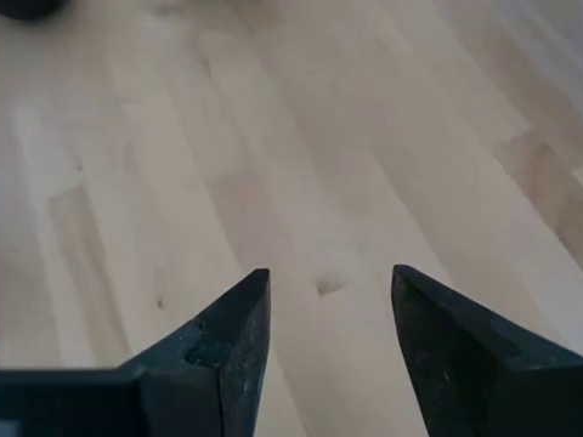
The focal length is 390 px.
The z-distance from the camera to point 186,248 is 31.0 centimetres.
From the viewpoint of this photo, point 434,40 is 38.6 centimetres away.
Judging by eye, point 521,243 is 30.2 centimetres from the camera.
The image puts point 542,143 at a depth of 33.6 centimetres.
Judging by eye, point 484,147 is 33.6 centimetres from the camera.
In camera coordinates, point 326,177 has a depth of 33.0 centimetres.
